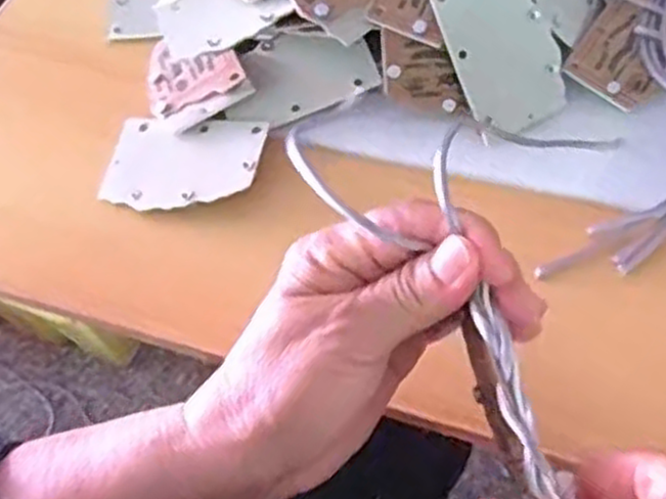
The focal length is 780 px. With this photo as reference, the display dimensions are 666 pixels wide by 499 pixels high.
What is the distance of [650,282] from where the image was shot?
36.1 cm

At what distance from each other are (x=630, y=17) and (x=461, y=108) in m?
0.11

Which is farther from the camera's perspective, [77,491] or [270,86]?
[270,86]

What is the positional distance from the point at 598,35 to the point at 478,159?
10.2 cm

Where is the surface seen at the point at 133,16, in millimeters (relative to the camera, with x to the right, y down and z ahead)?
(-124, -145, 486)

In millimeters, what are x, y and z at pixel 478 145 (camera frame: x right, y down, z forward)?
(75, -54, 400)

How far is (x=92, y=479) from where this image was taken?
0.900 feet

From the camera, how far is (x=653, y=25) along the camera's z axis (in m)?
0.41

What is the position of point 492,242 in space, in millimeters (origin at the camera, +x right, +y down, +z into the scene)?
(53, -2, 257)

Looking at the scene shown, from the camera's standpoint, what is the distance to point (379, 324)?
26.1 cm

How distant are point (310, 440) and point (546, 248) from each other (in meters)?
0.17

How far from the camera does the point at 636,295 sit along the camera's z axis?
1.180 ft

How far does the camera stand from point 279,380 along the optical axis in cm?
26.0

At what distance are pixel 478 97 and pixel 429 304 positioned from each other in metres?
0.17

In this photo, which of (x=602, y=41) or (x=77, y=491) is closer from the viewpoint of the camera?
(x=77, y=491)

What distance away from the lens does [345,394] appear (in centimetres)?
26.6

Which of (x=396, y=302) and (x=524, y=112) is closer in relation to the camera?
(x=396, y=302)

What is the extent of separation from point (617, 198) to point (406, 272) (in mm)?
165

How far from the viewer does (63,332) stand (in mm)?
966

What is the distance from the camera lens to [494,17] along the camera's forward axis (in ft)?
1.28

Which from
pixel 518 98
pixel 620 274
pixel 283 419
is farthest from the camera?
pixel 518 98

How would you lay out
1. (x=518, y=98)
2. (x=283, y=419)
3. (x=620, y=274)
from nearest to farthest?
(x=283, y=419)
(x=620, y=274)
(x=518, y=98)
